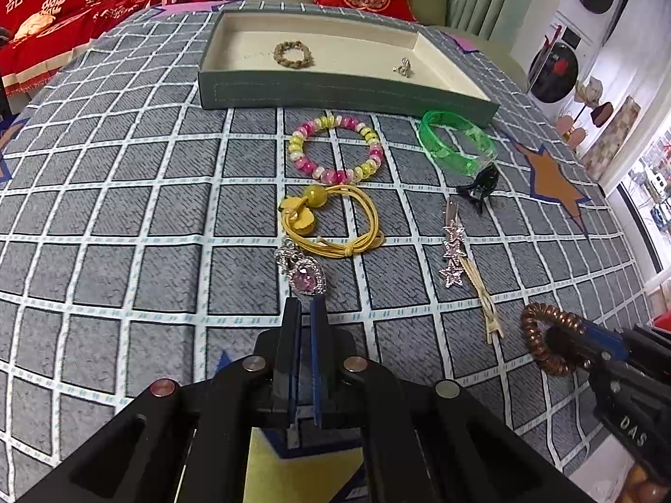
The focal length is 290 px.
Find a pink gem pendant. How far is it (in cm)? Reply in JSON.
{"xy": [305, 276], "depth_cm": 14.0}
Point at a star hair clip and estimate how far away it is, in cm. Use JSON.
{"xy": [455, 257], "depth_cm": 15.4}
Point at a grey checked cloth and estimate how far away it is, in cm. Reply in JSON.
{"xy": [112, 238], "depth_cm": 13.9}
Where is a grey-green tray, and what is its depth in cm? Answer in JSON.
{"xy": [341, 90], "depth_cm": 21.3}
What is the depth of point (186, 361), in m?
0.112
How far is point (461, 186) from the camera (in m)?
0.189
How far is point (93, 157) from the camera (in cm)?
17.0
